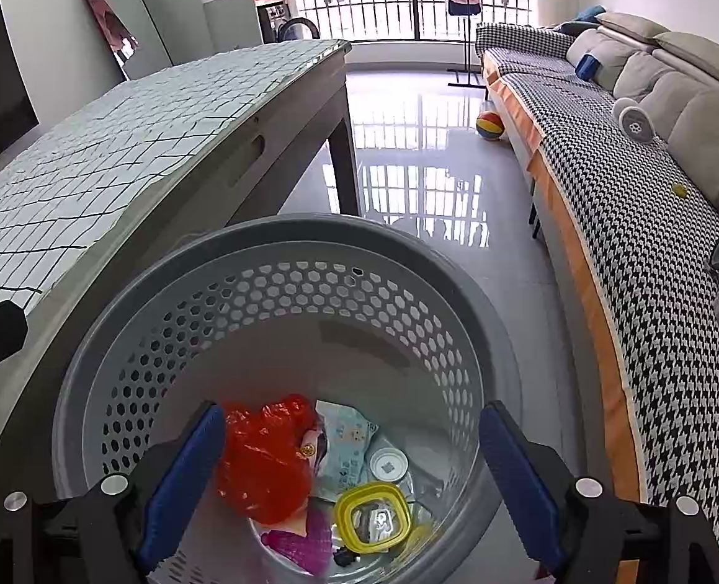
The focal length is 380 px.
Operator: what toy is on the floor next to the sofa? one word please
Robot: ball
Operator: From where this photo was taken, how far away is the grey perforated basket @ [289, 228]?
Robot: Approximately 26.8 cm.
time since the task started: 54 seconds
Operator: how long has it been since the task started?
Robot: 54 seconds
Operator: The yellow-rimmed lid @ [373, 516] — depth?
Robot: It's 33.5 cm away.
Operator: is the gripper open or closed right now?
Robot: the grippers look open, with their blue-padded fingers spread apart around the basket.
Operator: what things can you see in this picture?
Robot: there's a basket with a red plastic bag and other bits of trash in it, a table with a checked cover, a sofa with cushions, and a colourful ball.
